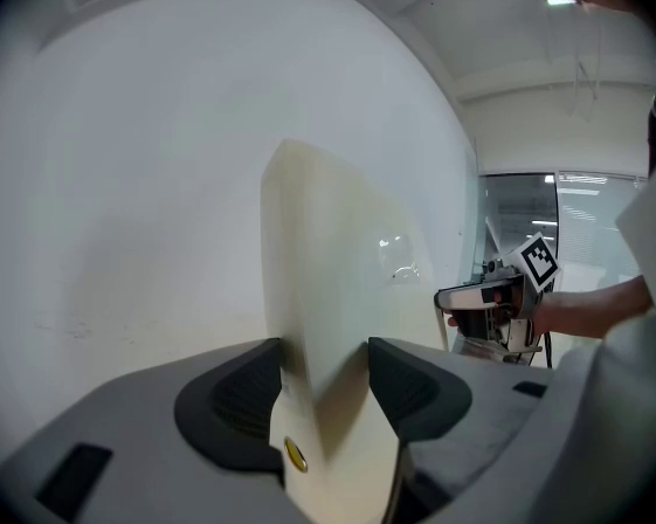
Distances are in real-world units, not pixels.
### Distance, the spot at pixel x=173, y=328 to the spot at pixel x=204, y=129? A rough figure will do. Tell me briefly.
Just about 0.44 m.

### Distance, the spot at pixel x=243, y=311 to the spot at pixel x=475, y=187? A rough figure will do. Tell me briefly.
Just about 2.38 m.

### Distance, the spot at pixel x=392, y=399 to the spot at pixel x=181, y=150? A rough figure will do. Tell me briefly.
Just about 0.48 m.

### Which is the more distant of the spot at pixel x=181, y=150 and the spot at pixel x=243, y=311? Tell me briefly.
Farther: the spot at pixel x=243, y=311

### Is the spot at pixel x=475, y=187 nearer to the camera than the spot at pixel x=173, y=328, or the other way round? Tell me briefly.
Should be the spot at pixel x=173, y=328.

